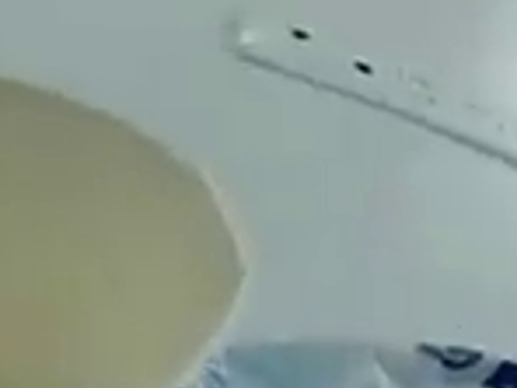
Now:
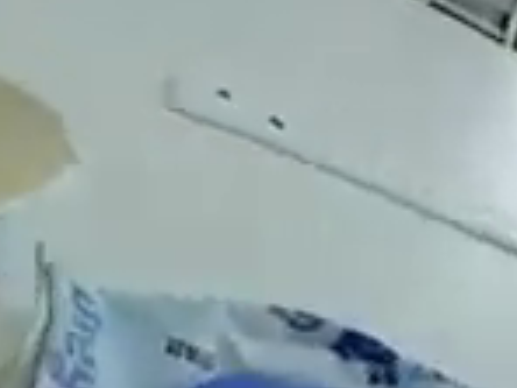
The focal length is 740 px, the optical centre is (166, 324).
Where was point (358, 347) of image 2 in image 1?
[515, 382]
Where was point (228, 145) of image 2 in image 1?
[316, 100]
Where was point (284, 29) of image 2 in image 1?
out of view
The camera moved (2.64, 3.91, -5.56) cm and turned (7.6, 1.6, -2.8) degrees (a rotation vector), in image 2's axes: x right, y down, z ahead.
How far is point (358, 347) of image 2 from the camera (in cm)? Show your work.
Same point in image 1: (515, 382)
Lens distortion: too large to triangulate
Estimated depth ≈ 26.0 cm
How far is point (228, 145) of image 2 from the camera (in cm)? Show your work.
Same point in image 1: (316, 100)
Lens distortion: too large to triangulate
Estimated depth ≈ 36.3 cm
